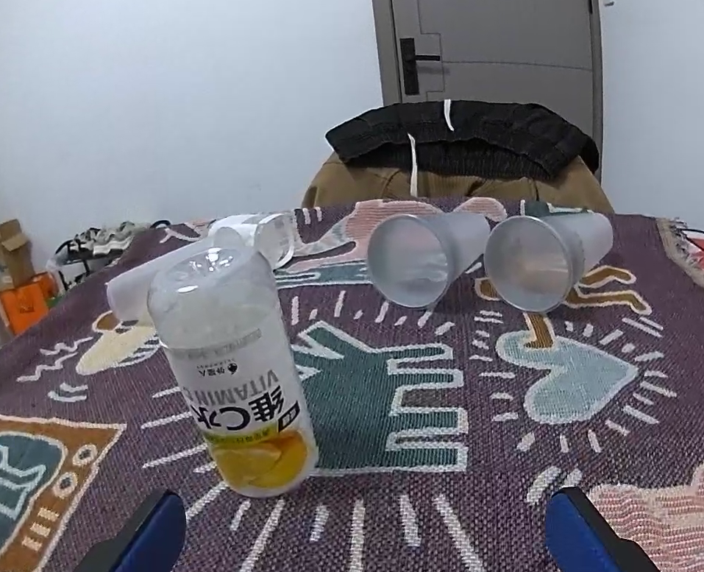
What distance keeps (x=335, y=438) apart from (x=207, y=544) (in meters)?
0.103

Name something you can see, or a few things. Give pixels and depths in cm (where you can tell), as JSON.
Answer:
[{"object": "yellow label", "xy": [239, 375], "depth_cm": 19.5}, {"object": "small clear cup", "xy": [261, 235]}]

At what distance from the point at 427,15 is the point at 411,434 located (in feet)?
5.611

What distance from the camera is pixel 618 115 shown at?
1415 millimetres

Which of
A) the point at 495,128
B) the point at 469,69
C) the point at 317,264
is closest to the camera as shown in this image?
the point at 317,264

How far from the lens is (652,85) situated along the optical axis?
110.9 centimetres

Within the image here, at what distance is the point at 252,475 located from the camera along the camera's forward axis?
0.723 ft

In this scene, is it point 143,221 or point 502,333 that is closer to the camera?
point 502,333

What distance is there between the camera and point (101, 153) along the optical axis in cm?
190.9

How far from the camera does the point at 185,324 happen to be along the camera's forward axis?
18.5cm

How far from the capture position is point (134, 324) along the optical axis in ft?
1.509

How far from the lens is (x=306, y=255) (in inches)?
22.32

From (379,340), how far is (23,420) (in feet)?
1.086

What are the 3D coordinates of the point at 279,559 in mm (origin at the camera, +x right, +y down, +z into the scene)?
(-37, 133, 192)

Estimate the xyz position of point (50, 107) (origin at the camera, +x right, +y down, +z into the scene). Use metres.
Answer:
(-1.519, -0.986, 1.824)

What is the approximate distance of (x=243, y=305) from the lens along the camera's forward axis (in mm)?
191

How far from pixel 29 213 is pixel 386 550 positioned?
2715mm

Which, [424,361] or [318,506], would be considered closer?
[318,506]
